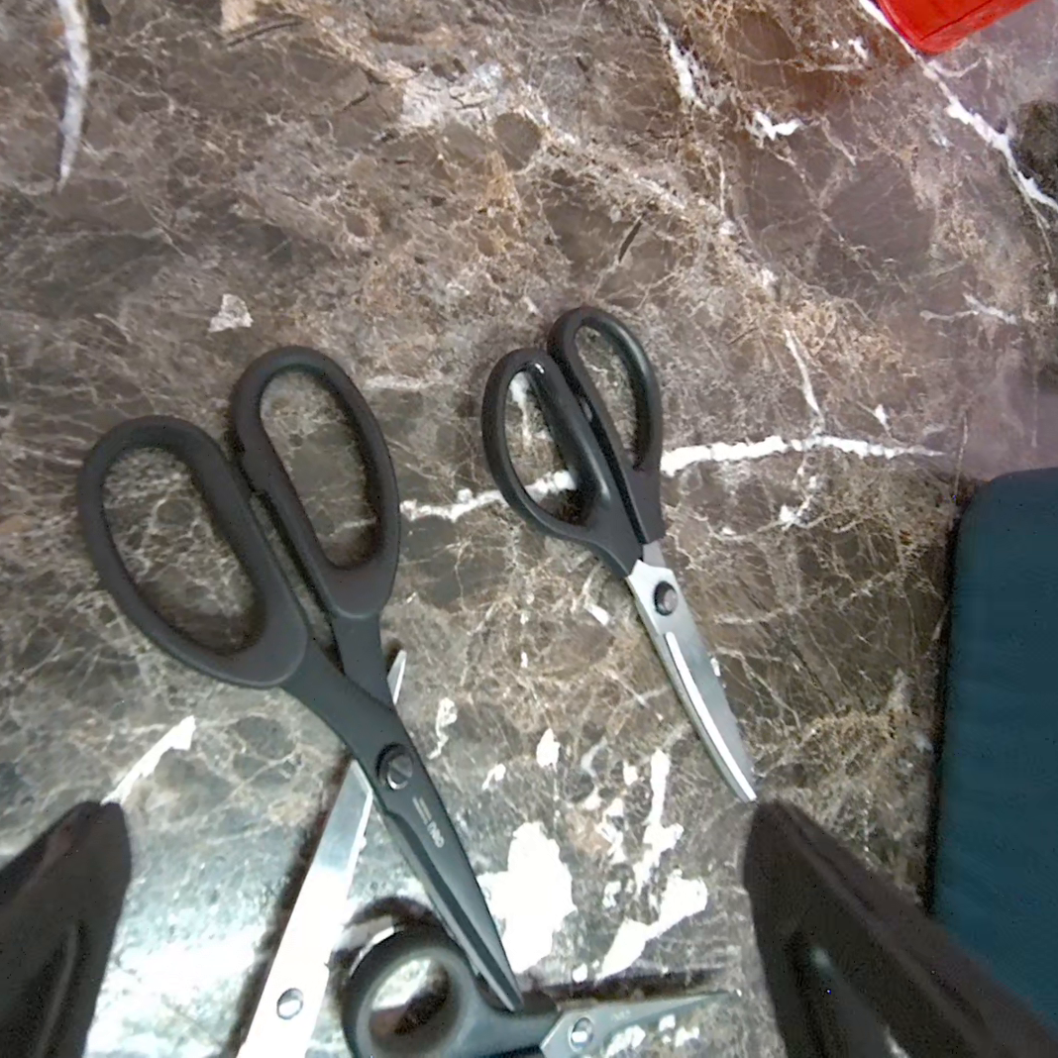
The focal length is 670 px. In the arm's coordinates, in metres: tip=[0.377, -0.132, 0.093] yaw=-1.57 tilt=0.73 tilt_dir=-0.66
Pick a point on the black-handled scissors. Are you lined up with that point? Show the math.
Black-handled scissors: pixel (346, 692)
Going straight down, the gripper lands at: (278, 705)
Error right in the image: about 0.013 m
Error up in the image: about 0.004 m
Image right, in the arm's axes = (cos(yaw), sin(yaw)) = (cos(-1.57), sin(-1.57)) = (0.001, -1.000)
Image up, in the arm's axes = (-sin(yaw), cos(yaw)) = (1.000, 0.001)
Move = error right * image right + error up * image up = 0.013 * (0.001, -1.000) + 0.004 * (1.000, 0.001) = (0.004, -0.013) m
Target = tip + move = (0.377, -0.132) + (0.004, -0.013) = (0.381, -0.145) m
Distance to move = sqrt(0.004^2 + (-0.013)^2) = 0.014 m
Lined up (within 0.02 m)? 0.014 < 0.02, so yes
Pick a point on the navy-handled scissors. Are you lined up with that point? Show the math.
Navy-handled scissors: pixel (616, 481)
Going straight down, the gripper lands at: (278, 705)
Error right in the image: about 0.098 m
Error up in the image: about 0.054 m
Image right, in the arm's axes = (cos(yaw), sin(yaw)) = (cos(-1.57), sin(-1.57)) = (0.001, -1.000)
Image up, in the arm's axes = (-sin(yaw), cos(yaw)) = (1.000, 0.001)
Move = error right * image right + error up * image up = 0.098 * (0.001, -1.000) + 0.054 * (1.000, 0.001) = (0.054, -0.098) m
Target = tip + move = (0.377, -0.132) + (0.054, -0.098) = (0.431, -0.230) m
Distance to move = sqrt(0.054^2 + (-0.098)^2) = 0.112 m
Lined up (within 0.02 m)? 0.112 >= 0.02, so no
